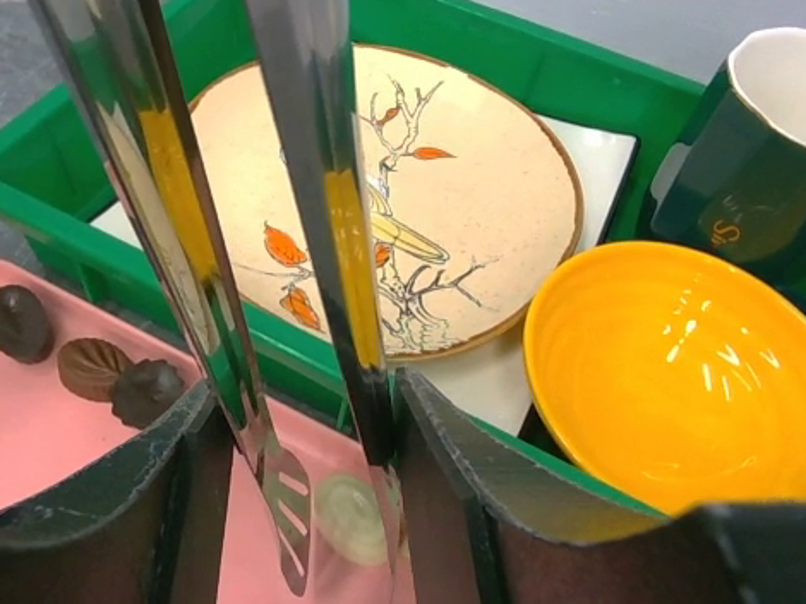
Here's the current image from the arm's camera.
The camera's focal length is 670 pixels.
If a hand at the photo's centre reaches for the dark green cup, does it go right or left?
right
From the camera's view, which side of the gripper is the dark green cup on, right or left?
right
